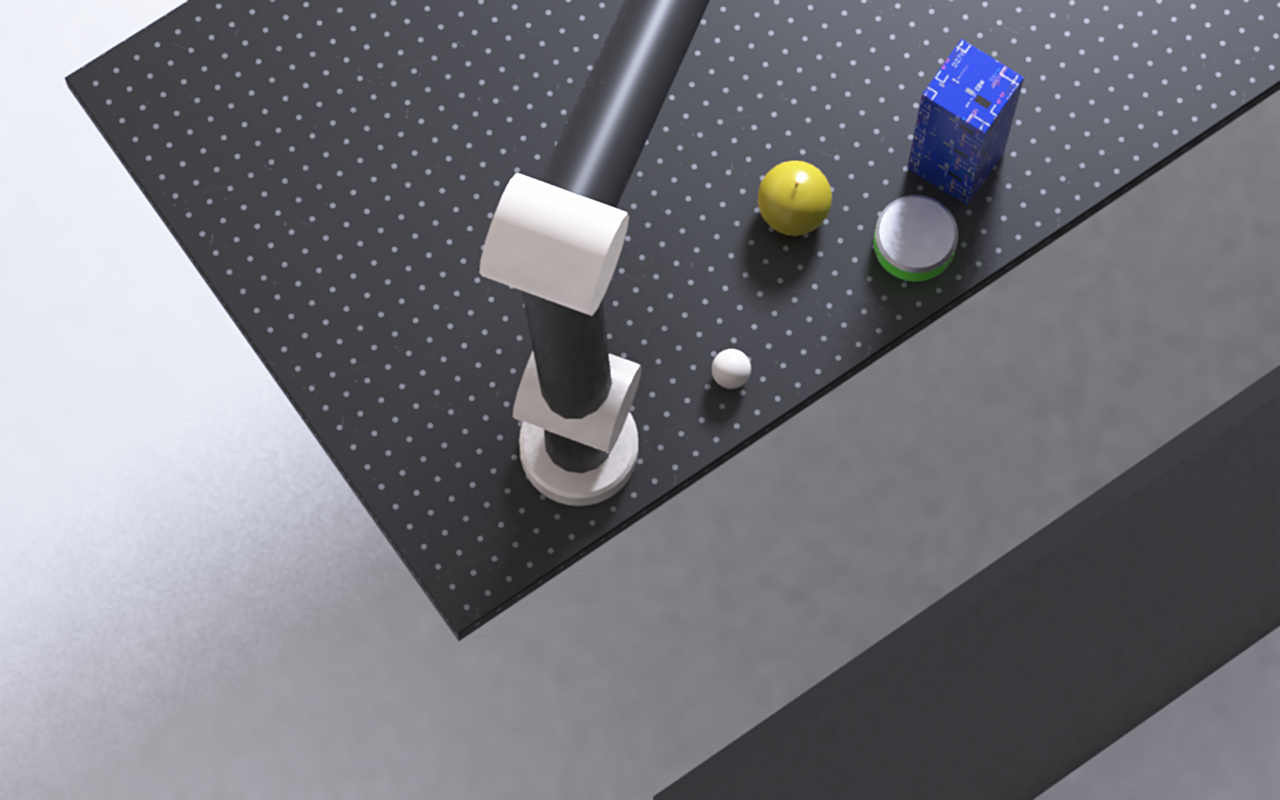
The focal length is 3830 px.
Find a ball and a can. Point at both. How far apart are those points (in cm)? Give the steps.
Ball: at (731, 368), depth ~ 388.2 cm
Can: at (915, 238), depth ~ 393.1 cm
Offset in the image plane ~ 23.3 cm
Depth offset = 393.1 - 388.2 = 4.9 cm
Total distance = sqrt(offset in the image plane**2 + depth offset**2) = sqrt(23.3**2 + 4.9**2) = 23.8 cm
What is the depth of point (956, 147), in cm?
386.1
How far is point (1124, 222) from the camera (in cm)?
497.3
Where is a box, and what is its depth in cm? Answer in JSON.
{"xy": [964, 122], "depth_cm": 379.4}
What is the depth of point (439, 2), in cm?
404.6
